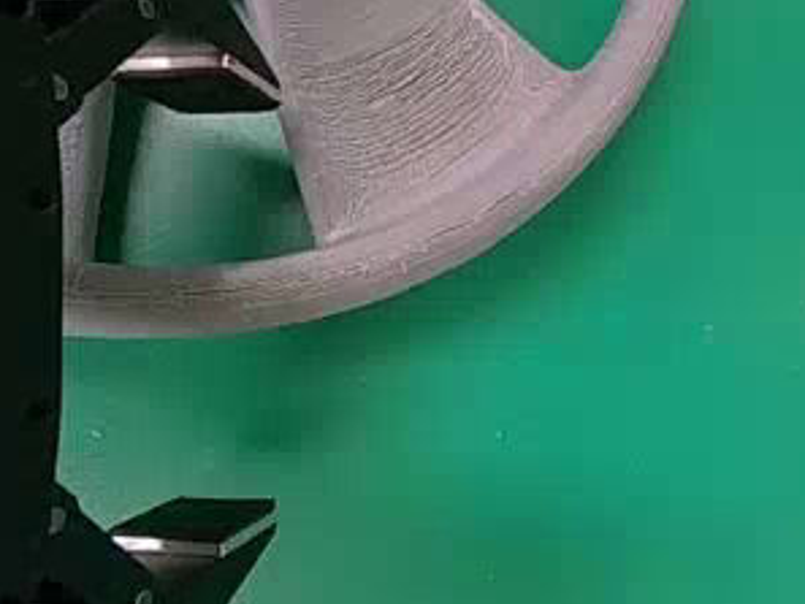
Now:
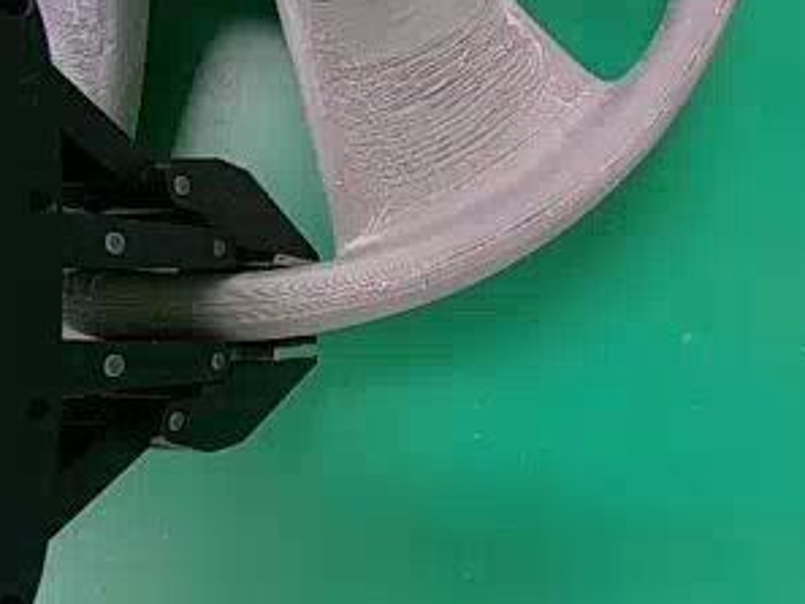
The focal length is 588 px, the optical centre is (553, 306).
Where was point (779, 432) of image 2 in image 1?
[793, 426]
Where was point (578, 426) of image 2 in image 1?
[582, 423]
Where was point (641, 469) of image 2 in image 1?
[649, 467]
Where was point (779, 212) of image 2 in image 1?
[786, 197]
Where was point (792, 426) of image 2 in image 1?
out of view
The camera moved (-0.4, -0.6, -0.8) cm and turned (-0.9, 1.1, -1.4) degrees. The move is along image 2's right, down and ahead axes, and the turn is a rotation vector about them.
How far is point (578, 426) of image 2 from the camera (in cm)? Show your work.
Match in image 1: (582, 423)
Lens distortion: small
Without the rotation = (582, 423) rotated by (0.9, -1.1, 1.4) degrees = (568, 414)
Disparity in y = 414 - 426 = -12 px
Pixels from centre = 414 - 306 = 108 px
Depth = (focal length × move down - pixels from centre × move ahead) / disparity = (588 × (-0.6) - 108 × (-0.8)) / (-12) = (-352.8 - (-86.4)) / (-12) = -266.4 / (-12) = 22.2 cm
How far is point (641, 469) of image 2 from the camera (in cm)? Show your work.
Match in image 1: (649, 467)
Lens distortion: small
Without the rotation = (649, 467) rotated by (0.9, -1.1, 1.4) degrees = (633, 459)
Disparity in y = 459 - 469 = -10 px
Pixels from centre = 459 - 306 = 153 px
Depth = (focal length × move down - pixels from centre × move ahead) / disparity = (588 × (-0.6) - 153 × (-0.8)) / (-10) = (-352.8 - (-122.4)) / (-10) = -230.4 / (-10) = 23.0 cm
